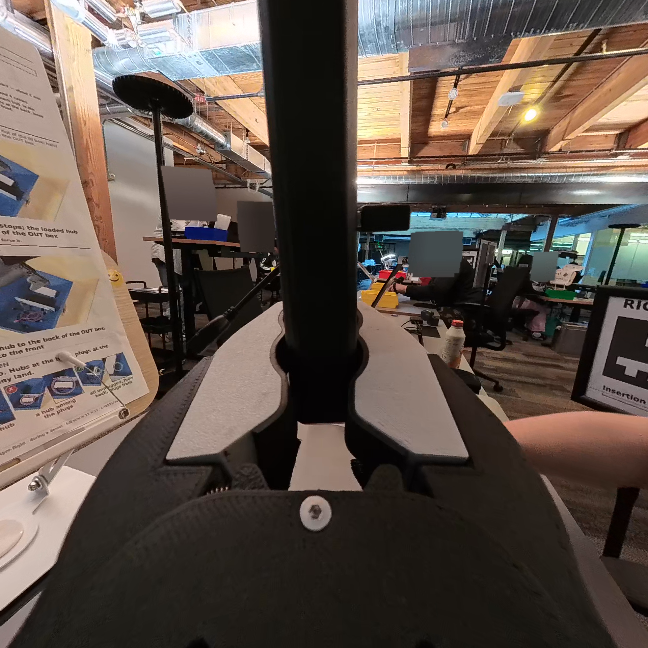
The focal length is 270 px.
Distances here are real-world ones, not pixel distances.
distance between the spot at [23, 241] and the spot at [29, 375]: 14.0 cm
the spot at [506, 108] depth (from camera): 351.8 cm
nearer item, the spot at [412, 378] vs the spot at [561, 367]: the spot at [412, 378]
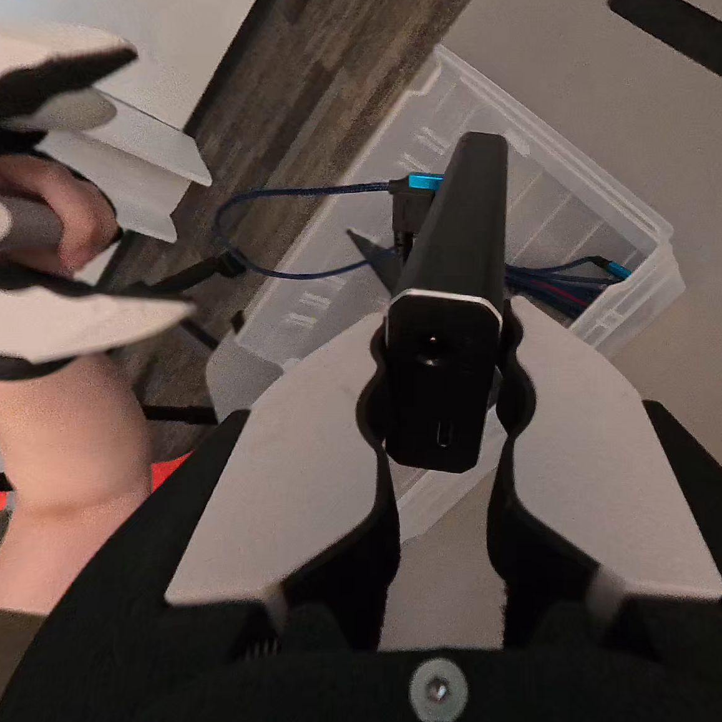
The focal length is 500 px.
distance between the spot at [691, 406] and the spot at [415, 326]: 24.6 cm
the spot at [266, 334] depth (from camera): 45.7 cm
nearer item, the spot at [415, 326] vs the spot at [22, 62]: the spot at [415, 326]
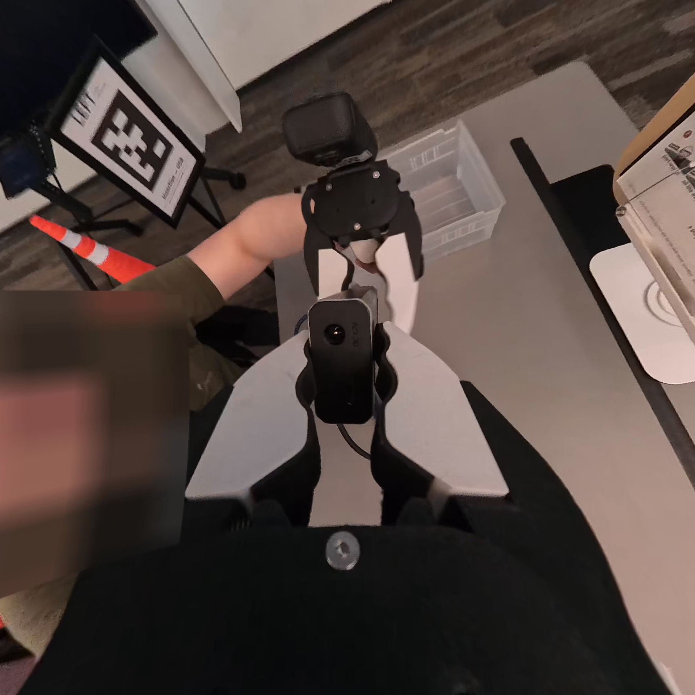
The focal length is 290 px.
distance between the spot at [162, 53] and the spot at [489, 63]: 205.6 cm
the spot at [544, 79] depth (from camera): 61.6 cm
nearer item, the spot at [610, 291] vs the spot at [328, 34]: the spot at [610, 291]
